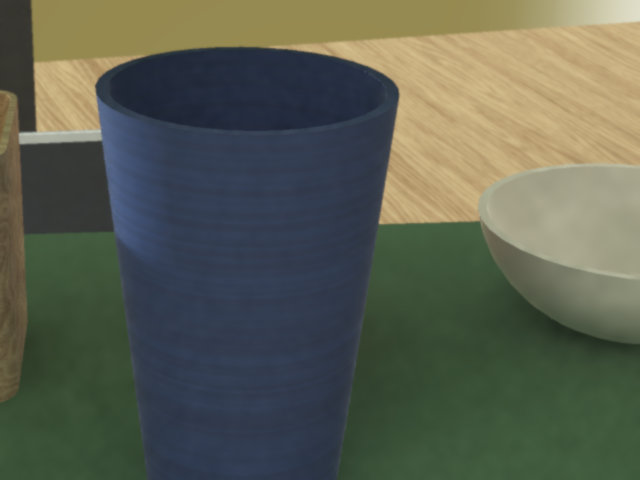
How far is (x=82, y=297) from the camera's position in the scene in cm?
50.4

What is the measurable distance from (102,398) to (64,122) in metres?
4.59

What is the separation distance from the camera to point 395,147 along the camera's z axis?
4.82 metres

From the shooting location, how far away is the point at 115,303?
1.641 ft

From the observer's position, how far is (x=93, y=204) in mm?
1369

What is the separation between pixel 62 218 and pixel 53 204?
1.6cm

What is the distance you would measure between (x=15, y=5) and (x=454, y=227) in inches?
107.50

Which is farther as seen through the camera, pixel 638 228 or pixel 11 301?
pixel 638 228

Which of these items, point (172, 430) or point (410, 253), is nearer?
point (172, 430)

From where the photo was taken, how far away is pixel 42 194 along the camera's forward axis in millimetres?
1356

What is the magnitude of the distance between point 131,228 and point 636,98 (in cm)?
522.4

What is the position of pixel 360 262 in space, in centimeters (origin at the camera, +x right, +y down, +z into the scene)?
(1.0, 0.5, 36.3)

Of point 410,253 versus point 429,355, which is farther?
point 410,253

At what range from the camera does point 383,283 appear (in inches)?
20.57

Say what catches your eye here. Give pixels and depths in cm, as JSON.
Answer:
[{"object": "cup", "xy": [245, 250], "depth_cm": 34.3}]

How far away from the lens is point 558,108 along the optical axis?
5.27 metres

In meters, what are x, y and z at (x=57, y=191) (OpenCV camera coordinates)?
(-0.240, -0.044, 1.358)

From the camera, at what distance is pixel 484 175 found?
459.7 cm
